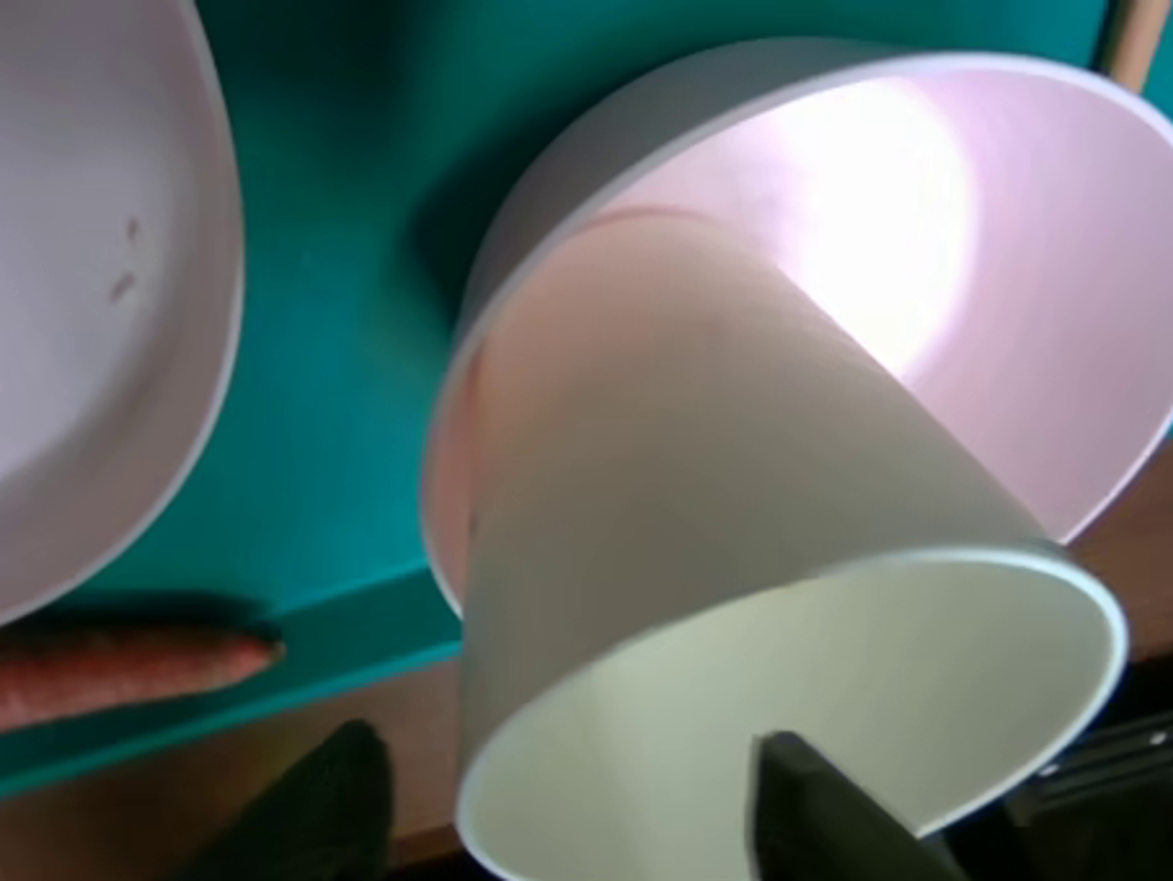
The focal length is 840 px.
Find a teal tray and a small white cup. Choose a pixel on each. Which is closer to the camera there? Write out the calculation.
Teal tray: pixel (401, 99), depth ≈ 12.4 cm
Small white cup: pixel (763, 567), depth ≈ 7.5 cm
Depths: 7.5 < 12.4
Closer: small white cup
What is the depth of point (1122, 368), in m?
0.133
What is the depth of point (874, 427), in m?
0.091
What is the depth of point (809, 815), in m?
0.073
